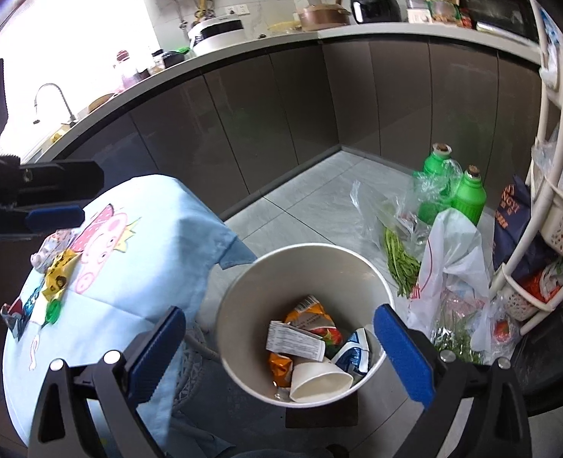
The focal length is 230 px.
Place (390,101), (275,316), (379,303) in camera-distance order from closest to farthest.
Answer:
1. (379,303)
2. (275,316)
3. (390,101)

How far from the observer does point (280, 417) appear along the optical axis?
1.823ft

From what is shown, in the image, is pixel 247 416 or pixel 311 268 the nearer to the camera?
pixel 311 268

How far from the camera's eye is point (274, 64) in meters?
0.932

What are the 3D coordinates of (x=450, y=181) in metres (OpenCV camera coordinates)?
(0.507, -0.150, 0.557)

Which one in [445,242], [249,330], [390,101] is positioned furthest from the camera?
[390,101]

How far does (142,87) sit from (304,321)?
3.151ft

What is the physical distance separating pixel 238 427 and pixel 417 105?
1.456 metres

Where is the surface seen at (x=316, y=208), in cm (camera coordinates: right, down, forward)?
(16.6, -9.7, 110.5)

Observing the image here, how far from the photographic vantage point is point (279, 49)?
0.902 m

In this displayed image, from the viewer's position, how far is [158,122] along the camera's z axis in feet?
2.557

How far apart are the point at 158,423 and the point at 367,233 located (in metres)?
0.857

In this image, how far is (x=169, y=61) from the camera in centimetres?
84.6

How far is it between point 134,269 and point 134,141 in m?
0.807

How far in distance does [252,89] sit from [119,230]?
36.93 inches

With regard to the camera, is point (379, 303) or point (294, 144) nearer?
point (379, 303)

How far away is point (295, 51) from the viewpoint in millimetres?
949

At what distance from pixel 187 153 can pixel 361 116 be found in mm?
931

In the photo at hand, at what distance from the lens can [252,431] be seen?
1.746 ft

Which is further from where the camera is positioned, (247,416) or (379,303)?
(247,416)

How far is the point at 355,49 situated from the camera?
86.5cm

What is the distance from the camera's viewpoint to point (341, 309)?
0.359 m

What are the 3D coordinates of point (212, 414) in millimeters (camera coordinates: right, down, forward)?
(-242, 640, 595)
